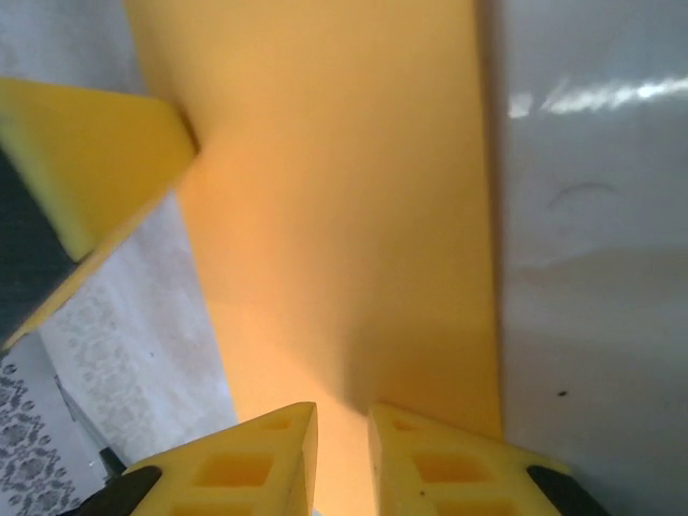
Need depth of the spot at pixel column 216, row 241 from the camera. 11.4 centimeters
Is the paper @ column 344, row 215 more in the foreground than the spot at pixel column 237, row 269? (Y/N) Y
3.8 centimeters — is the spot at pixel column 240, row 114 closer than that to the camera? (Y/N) N
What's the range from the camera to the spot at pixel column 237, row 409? 14.5 centimeters
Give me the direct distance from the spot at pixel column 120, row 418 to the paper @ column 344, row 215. 31.2 centimeters
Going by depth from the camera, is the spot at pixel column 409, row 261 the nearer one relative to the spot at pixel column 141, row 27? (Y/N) Y
